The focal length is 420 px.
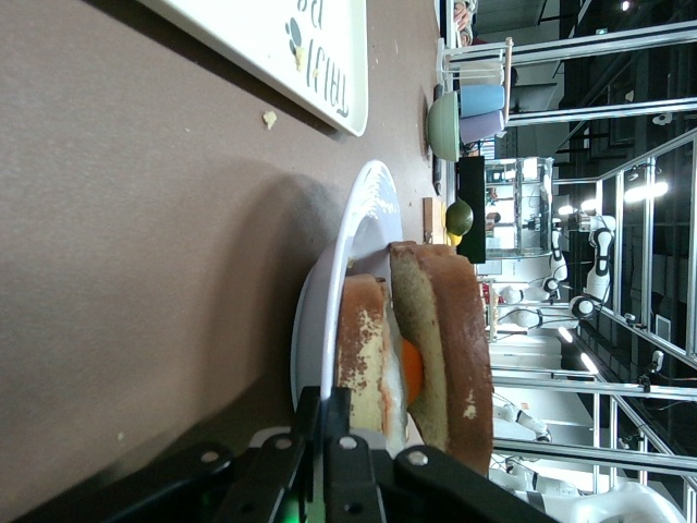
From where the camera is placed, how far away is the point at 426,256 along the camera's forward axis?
195 millimetres

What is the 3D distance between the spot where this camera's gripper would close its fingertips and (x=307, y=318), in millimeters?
45

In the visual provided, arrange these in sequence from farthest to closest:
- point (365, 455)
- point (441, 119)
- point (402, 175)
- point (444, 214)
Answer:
point (444, 214)
point (441, 119)
point (402, 175)
point (365, 455)

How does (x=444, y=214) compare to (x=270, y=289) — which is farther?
(x=444, y=214)

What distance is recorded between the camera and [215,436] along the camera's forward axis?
0.154 meters

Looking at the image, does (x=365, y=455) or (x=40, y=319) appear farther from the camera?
(x=365, y=455)

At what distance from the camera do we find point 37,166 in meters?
0.092

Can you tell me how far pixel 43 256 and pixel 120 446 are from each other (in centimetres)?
5.5

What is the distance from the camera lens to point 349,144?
323 mm

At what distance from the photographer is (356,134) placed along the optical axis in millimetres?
294

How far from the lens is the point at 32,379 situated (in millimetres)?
91

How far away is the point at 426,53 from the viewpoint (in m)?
0.844

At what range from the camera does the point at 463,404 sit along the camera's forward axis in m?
0.167

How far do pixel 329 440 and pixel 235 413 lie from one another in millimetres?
61

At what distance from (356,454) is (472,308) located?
0.275 ft

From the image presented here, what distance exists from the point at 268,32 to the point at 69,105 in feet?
0.388

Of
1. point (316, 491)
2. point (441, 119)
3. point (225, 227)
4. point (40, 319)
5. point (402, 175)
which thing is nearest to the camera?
point (40, 319)

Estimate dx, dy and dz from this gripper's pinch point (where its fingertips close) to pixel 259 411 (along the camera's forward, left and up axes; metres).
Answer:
(0.021, 0.030, -0.002)

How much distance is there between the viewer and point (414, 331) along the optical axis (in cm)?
19.4

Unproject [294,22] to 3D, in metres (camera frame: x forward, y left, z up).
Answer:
(0.219, 0.030, 0.127)

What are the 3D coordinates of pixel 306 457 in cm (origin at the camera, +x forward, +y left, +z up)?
(12.6, 1.4, -5.7)

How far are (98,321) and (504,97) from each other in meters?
1.158

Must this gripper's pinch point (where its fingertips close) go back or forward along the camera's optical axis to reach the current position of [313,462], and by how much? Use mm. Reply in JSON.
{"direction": "back", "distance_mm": 29}

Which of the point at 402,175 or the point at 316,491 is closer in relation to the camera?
the point at 316,491

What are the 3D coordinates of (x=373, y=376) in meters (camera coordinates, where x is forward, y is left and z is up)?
(0.167, -0.008, -0.043)

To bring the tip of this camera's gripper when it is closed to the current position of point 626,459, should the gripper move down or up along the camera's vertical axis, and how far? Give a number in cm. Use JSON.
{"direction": "down", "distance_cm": 48.1}
